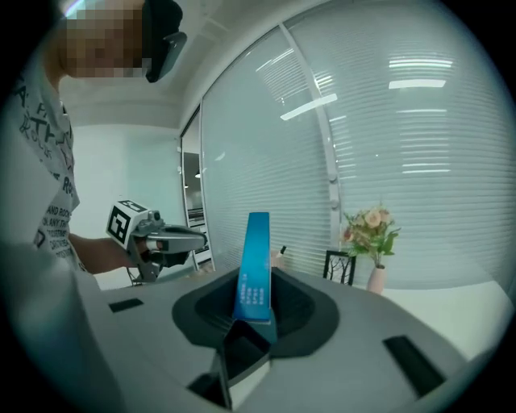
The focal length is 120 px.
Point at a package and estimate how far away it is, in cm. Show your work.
Position in the image: (255, 269)
Opposite edges: (240, 267), (270, 267)
Size in pixels = 270 - 240 = 30 px
Real size ≈ 2.4 cm
Depth = focal length * real size / size in pixels = 120 * 2.4 / 30 = 9.6 cm
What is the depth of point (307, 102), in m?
0.41
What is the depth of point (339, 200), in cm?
39.1
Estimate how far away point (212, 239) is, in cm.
110.7
